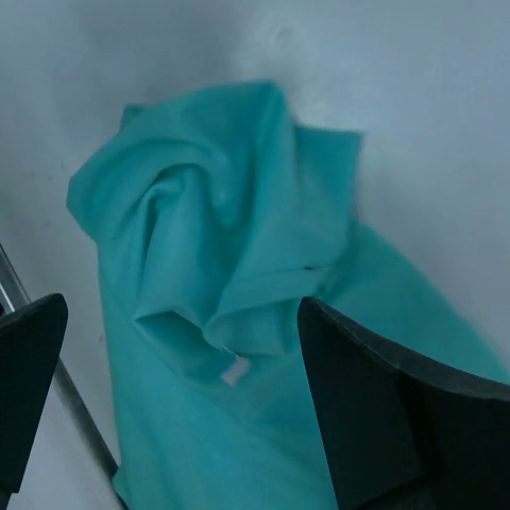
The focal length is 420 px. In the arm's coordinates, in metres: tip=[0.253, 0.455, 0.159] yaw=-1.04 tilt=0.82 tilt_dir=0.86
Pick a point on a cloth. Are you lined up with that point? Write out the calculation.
Cloth: pixel (214, 206)
Spot straight below the gripper: (231, 275)
Gap right in the picture ~ -0.010 m
Gap up in the picture ~ 0.036 m
Picture right, in the arm's axes = (cos(yaw), sin(yaw)) = (cos(-1.04), sin(-1.04)) = (0.506, -0.862)
Picture up, in the arm's axes = (-sin(yaw), cos(yaw)) = (0.862, 0.506)
Move = gap right * picture right + gap up * picture up = -0.010 * (0.506, -0.862) + 0.036 * (0.862, 0.506) = (0.026, 0.027) m
Target = tip + move = (0.253, 0.455) + (0.026, 0.027) = (0.279, 0.482) m
Length of the move = sqrt(0.026**2 + 0.027**2) = 0.037 m
Lined up (within 0.02 m)? 0.037 >= 0.02, so no
